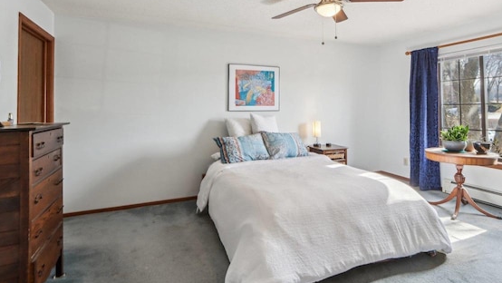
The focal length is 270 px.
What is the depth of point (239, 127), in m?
3.818
